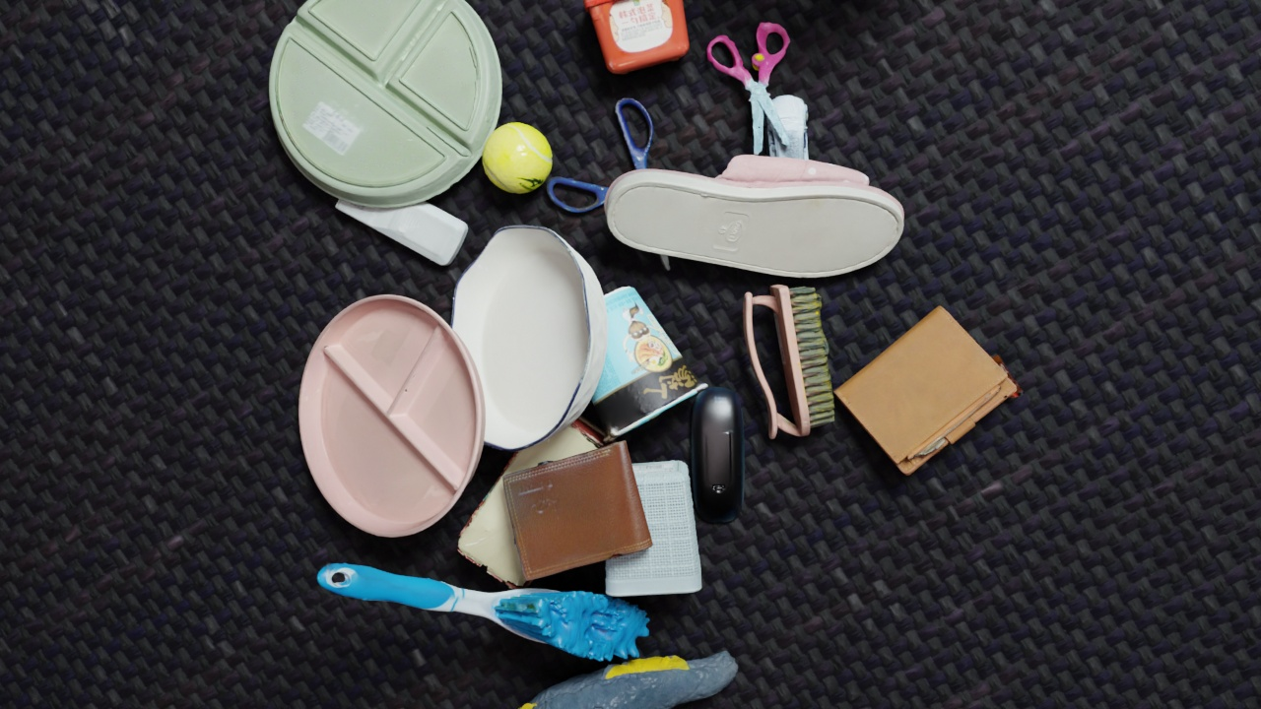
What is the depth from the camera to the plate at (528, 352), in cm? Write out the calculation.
Opposite edges: (522, 225), (522, 449)
True span parallel to the image plane ~ 20.5 cm
Span in the image = 449 - 225 = 224 px
Focal length ~ 900 px
Depth = focal length * true span / span in the image = 900 * 20.5 / 224 = 82.4 cm
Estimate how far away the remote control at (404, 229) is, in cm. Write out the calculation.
Opposite edges: (337, 201), (451, 264)
True span parallel to the image plane ~ 12.7 cm
Span in the image = sqrt((451 - 337)**2 + (264 - 201)**2) = 130 px
Depth = focal length * true span / span in the image = 900 * 12.7 / 130 = 87.9 cm
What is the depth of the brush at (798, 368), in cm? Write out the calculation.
Opposite edges: (777, 284), (800, 437)
True span parallel to the image plane ~ 14.6 cm
Span in the image = sqrt((800 - 777)**2 + (437 - 284)**2) = 155 px
Depth = focal length * true span / span in the image = 900 * 14.6 / 155 = 84.8 cm
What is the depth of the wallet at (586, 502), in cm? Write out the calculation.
Opposite edges: (511, 528), (639, 494)
True span parallel to the image plane ~ 12.0 cm
Span in the image = sqrt((639 - 511)**2 + (528 - 494)**2) = 132 px
Depth = focal length * true span / span in the image = 900 * 12.0 / 132 = 81.8 cm
